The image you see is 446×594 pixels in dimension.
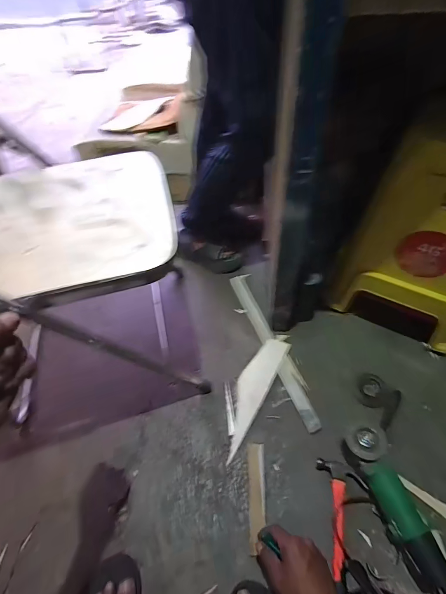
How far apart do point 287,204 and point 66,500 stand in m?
0.75

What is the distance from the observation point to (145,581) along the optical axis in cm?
56.0

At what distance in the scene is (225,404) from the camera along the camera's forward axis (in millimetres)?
747

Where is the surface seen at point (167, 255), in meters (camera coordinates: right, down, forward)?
(-0.086, -0.066, 0.483)

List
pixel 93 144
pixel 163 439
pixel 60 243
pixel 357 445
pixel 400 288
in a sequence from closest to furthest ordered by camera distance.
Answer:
pixel 60 243 < pixel 357 445 < pixel 163 439 < pixel 400 288 < pixel 93 144

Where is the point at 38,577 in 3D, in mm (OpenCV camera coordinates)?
(-334, 507, 556)

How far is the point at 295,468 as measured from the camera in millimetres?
658

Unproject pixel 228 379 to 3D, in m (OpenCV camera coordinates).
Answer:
(0.014, 0.209, 0.782)

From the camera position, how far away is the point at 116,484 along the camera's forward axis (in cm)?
65.5

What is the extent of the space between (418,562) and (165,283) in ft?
2.79

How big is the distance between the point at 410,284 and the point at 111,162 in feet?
2.41

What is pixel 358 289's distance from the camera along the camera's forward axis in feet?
2.70

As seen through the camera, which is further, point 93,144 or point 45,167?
point 93,144

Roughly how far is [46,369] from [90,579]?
0.45 metres

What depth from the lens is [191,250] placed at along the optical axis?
1.01 m

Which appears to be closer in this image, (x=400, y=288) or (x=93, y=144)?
(x=400, y=288)

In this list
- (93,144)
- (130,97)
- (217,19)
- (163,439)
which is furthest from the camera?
(130,97)

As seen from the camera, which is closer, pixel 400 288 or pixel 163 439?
pixel 163 439

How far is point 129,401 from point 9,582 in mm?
360

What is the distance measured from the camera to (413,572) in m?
0.56

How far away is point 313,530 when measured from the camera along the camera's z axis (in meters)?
0.59

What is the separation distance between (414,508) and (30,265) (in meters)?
0.77

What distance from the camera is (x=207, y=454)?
683 mm
